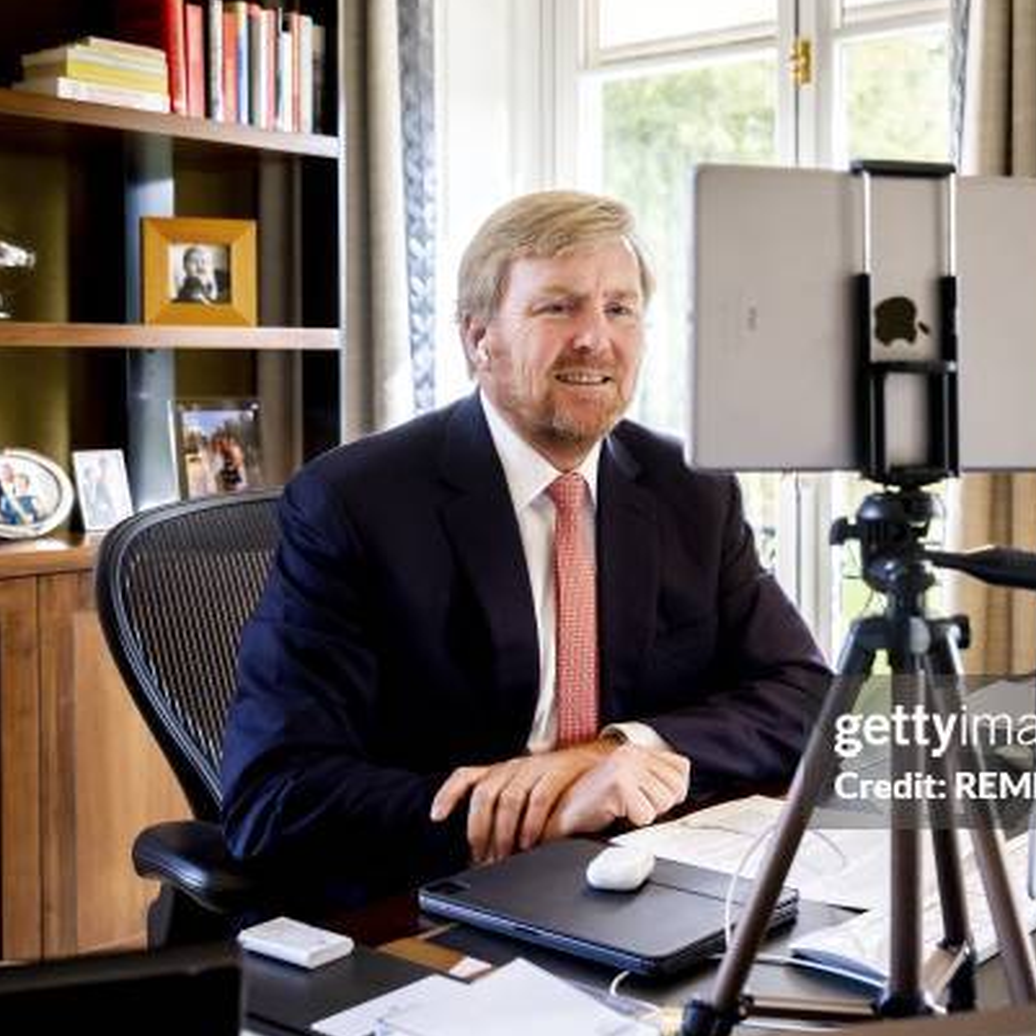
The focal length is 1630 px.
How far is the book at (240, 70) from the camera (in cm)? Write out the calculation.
Edge pixels: (243, 2), (240, 124)
Physical span ≈ 23.7 cm
Span in pixels = √((243 - 240)² + (124 - 2)²) = 122 px
Distance from the camera = focal length × physical span / span in pixels = 1630 × 23.7 / 122 = 316.6 cm
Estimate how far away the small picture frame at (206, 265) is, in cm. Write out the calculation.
Edge pixels: (140, 271), (258, 271)
Physical span ≈ 23.2 cm
Span in pixels = 258 - 140 = 118 px
Distance from the camera = focal length × physical span / span in pixels = 1630 × 23.2 / 118 = 320.5 cm
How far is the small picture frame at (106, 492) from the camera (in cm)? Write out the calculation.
Edge pixels: (86, 450), (102, 535)
Physical span ≈ 17.2 cm
Span in pixels = √((102 - 86)² + (535 - 450)²) = 86 px
Distance from the camera = focal length × physical span / span in pixels = 1630 × 17.2 / 86 = 326.0 cm
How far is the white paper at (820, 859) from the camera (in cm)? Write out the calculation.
Edge pixels: (647, 827), (931, 891)
Physical span ≈ 26.6 cm
Span in pixels = √((931 - 647)² + (891 - 827)²) = 291 px
Distance from the camera = focal length × physical span / span in pixels = 1630 × 26.6 / 291 = 149.0 cm
